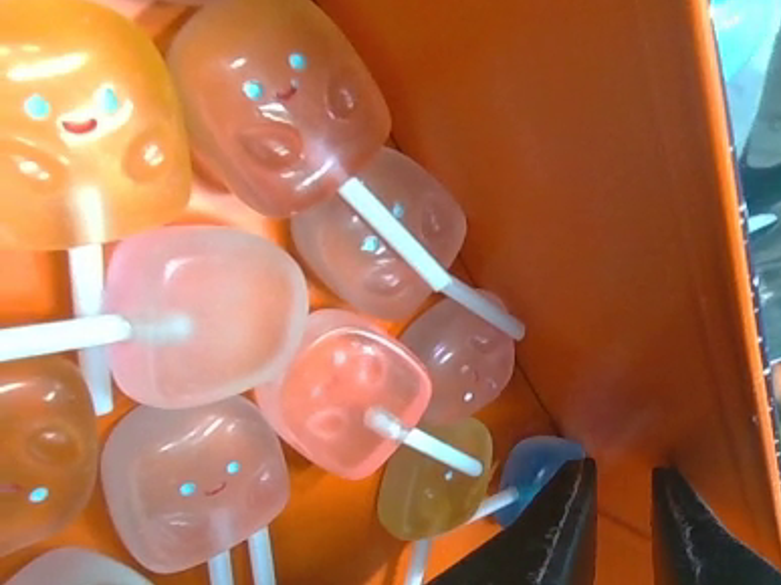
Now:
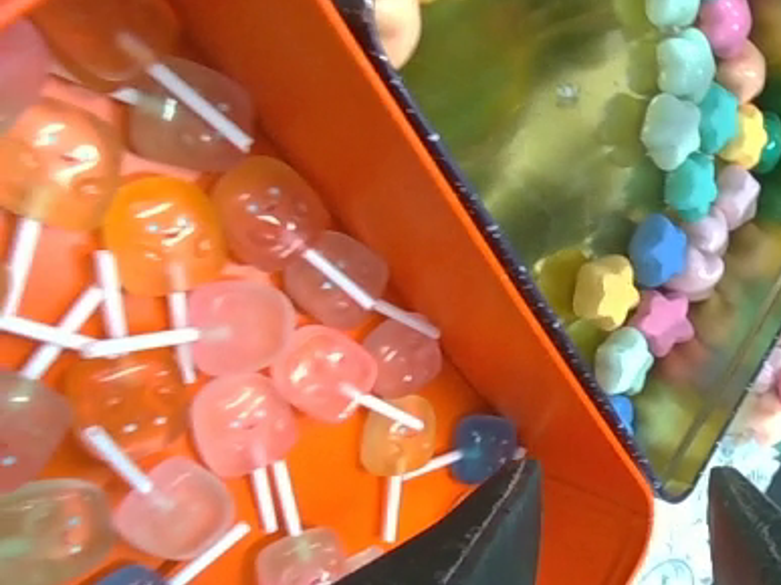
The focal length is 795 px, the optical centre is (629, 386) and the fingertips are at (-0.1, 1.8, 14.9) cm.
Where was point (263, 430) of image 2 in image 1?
[236, 493]
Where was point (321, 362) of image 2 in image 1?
[343, 373]
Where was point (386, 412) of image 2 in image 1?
[432, 451]
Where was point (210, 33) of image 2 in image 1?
out of view
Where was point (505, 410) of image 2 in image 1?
[576, 431]
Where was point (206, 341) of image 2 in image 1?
[142, 343]
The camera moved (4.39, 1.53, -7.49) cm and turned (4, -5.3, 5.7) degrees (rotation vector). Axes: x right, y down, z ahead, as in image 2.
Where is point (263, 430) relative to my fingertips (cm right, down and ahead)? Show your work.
Same point in image 1: (236, 493)
Lens distortion: small
With the camera's turn undone = (236, 493) rotated by (-4, 5.3, -5.7) degrees = (334, 579)
Disparity in y = 579 - 430 = 149 px
Pixels from centre = 579 - 386 = 193 px
Depth = (focal length · move down - pixels from centre · move ahead) / disparity = (795 · 1.53 - 193 · (-7.49)) / 149 = (1216.35 - (-1445.57)) / 149 = 2661.92 / 149 = 17.9 cm
Right of the camera = (x - centre x) · depth / focal length = (263 - 629) · 17.9 / 795 = -8.2 cm
Down from the camera = (y - centre y) · depth / focal length = (430 - 386) · 17.9 / 795 = 1.0 cm
Offset = (right, down, depth) - fingertips = (-8.2, 1.0, 17.9) - (-0.1, 1.8, 14.9) = (-8.1, -0.8, 3.0) cm
Between the fingers? no
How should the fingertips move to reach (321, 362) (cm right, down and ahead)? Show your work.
Same point in image 1: (343, 373)
Lens distortion: small
With the camera's turn undone = (343, 373) rotated by (-4, 5.3, -5.7) degrees = (426, 452)
Disparity in x = 426 - 321 = 105 px
Pixels from centre = 426 - 629 = -203 px
Depth = (focal length · move right - pixels from centre · move ahead) / disparity = (795 · 4.39 - (-203) · (-7.49)) / 105 = (3490.05 - 1520.47) / 105 = 1969.58 / 105 = 18.8 cm
Right of the camera = (x - centre x) · depth / focal length = (321 - 629) · 18.8 / 795 = -7.3 cm
Down from the camera = (y - centre y) · depth / focal length = (362 - 386) · 18.8 / 795 = -0.6 cm
Offset = (right, down, depth) - fingertips = (-7.3, -0.6, 18.8) - (-0.1, 1.8, 14.9) = (-7.2, -2.4, 3.9) cm
Between the fingers? no
